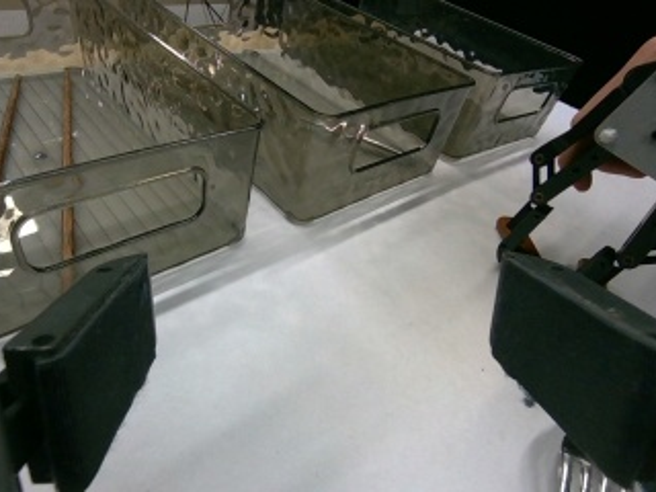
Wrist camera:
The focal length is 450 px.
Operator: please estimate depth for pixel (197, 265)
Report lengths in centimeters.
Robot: 23.7 cm.
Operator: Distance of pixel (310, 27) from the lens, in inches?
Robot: 17.2 in.
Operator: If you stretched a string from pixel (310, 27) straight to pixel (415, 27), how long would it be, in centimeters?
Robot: 17.3 cm.
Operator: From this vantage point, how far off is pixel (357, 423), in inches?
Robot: 7.6 in.
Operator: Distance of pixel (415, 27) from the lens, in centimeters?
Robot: 55.0 cm.
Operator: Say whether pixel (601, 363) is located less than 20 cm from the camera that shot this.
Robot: Yep.
